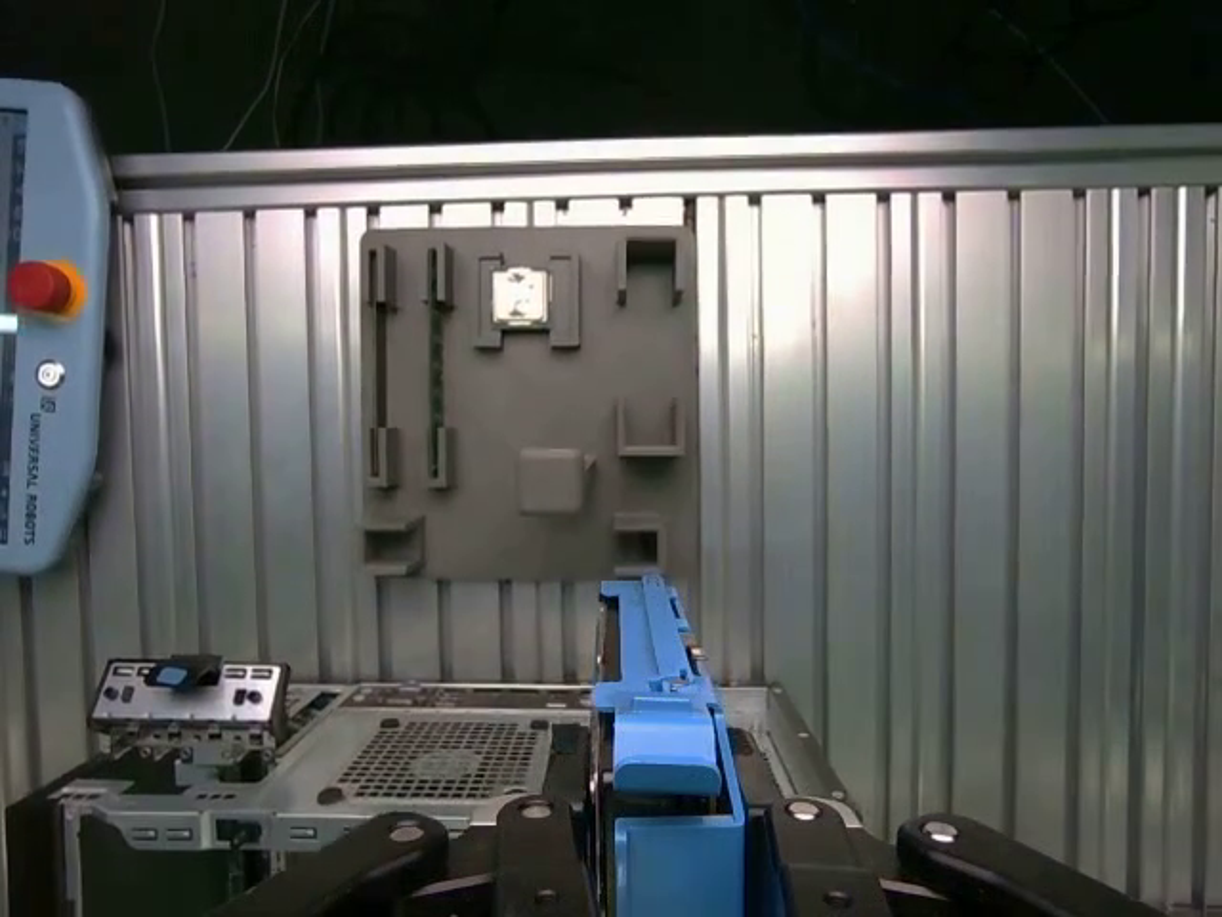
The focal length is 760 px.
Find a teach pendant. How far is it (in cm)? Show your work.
Location: (41, 327)
Opposite edges: (56, 85), (56, 562)
Apparent span = 562 - 85 = 477 px
Actual span ≈ 28.5 cm
Distance = focal length · actual span / apparent span = 760 · 28.5 / 477 = 45.4 cm
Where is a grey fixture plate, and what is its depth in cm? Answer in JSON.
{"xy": [524, 413], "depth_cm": 46.7}
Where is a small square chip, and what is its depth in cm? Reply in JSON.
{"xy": [520, 295], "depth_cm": 45.2}
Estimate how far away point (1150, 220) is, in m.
0.46
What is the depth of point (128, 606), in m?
0.49
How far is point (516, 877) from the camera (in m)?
0.09
